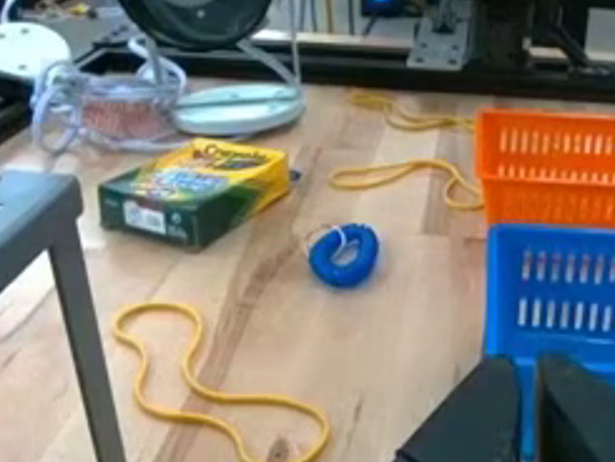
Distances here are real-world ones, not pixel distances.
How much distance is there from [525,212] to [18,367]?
0.27m

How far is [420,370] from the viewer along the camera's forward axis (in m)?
0.38

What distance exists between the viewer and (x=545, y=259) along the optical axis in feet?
1.23

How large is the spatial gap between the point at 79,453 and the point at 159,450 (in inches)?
1.22

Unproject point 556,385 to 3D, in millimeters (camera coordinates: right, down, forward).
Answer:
(29, 18, 91)

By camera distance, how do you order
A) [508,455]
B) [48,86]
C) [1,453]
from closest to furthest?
[508,455], [1,453], [48,86]

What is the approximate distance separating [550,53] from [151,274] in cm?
49.0

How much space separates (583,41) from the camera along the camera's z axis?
3.373 feet

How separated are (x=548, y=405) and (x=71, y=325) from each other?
7.42 inches

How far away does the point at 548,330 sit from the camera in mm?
388

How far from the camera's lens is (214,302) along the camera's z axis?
0.44 m

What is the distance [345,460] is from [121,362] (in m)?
0.12

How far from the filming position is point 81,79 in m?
0.62

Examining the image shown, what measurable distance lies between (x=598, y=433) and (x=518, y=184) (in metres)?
0.39

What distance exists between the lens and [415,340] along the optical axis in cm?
39.8

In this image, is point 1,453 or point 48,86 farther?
point 48,86

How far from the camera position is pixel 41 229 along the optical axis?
0.23 metres

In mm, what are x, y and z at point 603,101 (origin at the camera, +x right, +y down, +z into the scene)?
(272, -119, 713)

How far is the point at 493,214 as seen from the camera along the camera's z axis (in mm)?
462

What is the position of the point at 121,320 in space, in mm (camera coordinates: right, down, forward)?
(-89, 44, 426)

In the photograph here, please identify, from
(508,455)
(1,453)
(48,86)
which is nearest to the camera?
(508,455)
